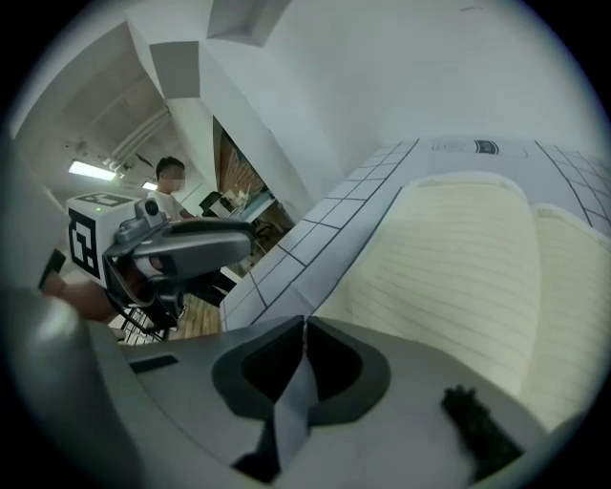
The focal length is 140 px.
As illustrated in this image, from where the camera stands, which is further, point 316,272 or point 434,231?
point 316,272

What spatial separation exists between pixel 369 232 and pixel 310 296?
9.9cm

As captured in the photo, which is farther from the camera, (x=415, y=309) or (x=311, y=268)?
(x=311, y=268)

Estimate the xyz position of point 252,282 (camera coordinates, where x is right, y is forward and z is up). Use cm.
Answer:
(-8.8, 21.4, -5.9)

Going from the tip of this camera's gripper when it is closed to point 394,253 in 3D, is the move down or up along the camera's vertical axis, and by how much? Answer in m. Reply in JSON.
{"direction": "up", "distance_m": 0.045}

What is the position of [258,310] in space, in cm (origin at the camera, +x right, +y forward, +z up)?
(-6.2, 16.3, -8.1)

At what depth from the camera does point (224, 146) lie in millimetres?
1158

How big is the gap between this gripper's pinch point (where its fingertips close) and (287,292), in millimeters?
56

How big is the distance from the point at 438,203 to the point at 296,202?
57.3 centimetres

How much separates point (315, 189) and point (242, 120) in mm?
381

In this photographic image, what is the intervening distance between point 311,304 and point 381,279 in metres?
0.068

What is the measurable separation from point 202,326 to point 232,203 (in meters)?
1.739

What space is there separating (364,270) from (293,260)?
0.336 feet

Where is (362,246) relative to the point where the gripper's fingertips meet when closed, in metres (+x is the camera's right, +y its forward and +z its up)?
(0.065, 0.048, 0.050)

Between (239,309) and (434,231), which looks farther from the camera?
(239,309)

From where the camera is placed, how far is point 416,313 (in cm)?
7.8

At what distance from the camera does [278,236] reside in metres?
2.174

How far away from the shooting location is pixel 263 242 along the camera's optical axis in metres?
2.394

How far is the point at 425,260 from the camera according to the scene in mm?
99

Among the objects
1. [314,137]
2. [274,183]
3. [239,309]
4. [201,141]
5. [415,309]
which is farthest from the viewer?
[201,141]

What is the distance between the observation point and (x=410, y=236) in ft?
0.407

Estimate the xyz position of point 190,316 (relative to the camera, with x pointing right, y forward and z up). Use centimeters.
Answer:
(-212.1, 201.2, -128.8)

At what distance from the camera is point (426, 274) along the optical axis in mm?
91

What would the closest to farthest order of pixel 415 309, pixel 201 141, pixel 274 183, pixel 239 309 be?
pixel 415 309 → pixel 239 309 → pixel 274 183 → pixel 201 141

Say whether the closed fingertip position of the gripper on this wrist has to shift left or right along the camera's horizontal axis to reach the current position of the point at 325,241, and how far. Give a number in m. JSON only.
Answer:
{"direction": "right", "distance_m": 0.029}

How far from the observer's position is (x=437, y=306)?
0.239 feet

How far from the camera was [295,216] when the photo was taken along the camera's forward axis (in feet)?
2.557
